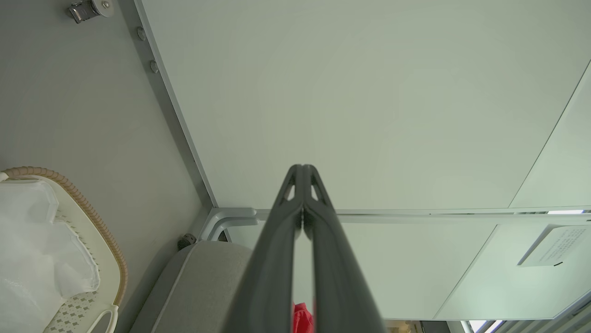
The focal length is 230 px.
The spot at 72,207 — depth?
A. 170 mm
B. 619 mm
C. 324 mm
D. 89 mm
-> C
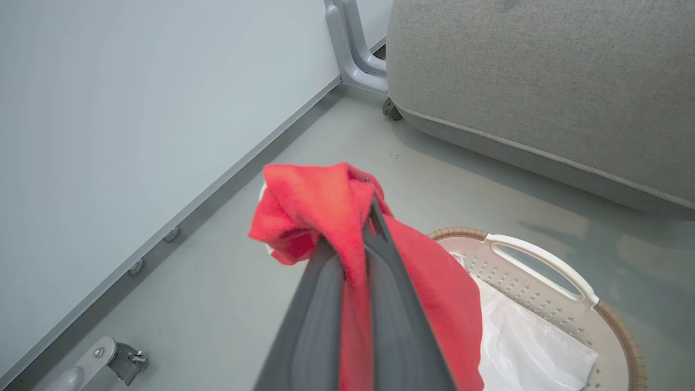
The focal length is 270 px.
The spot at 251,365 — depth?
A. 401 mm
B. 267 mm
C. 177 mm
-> A
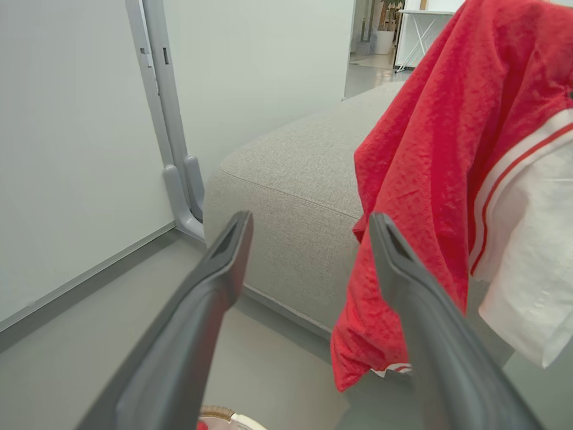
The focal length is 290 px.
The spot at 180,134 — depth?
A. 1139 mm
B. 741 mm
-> B
